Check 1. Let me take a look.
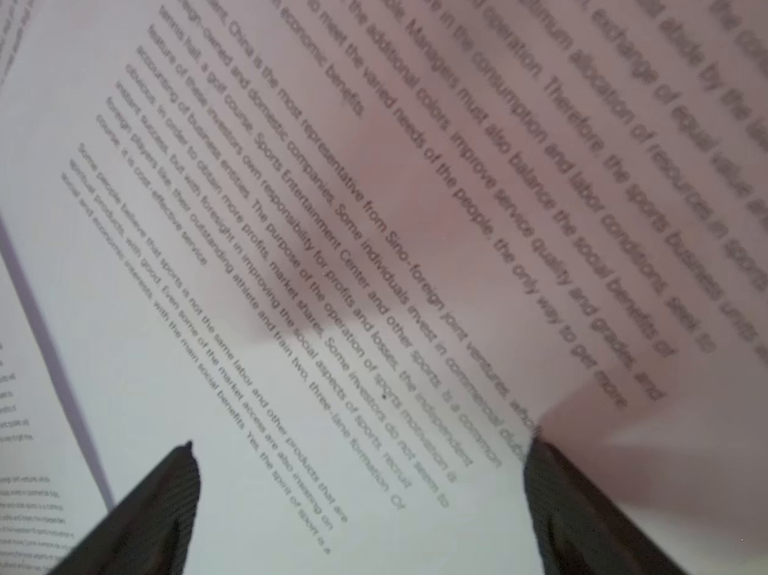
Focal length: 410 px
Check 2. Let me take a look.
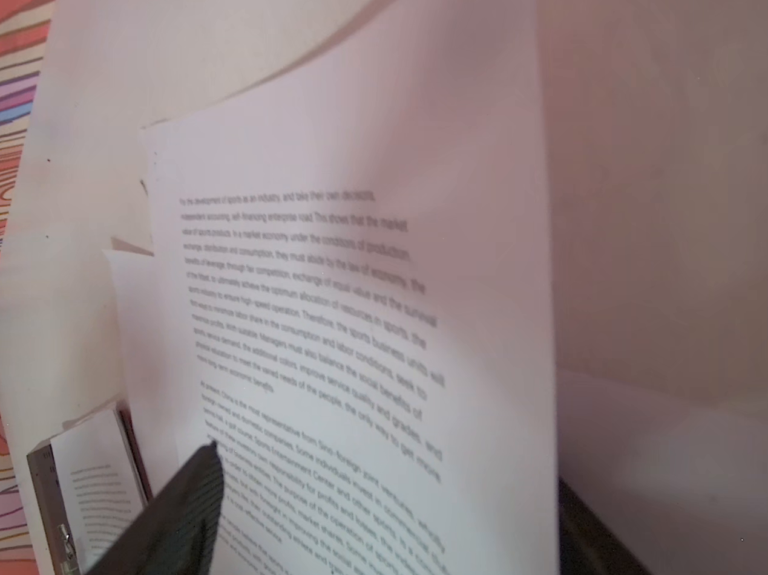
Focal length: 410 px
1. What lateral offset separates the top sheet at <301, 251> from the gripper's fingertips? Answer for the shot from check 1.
Left by 1.4 cm.
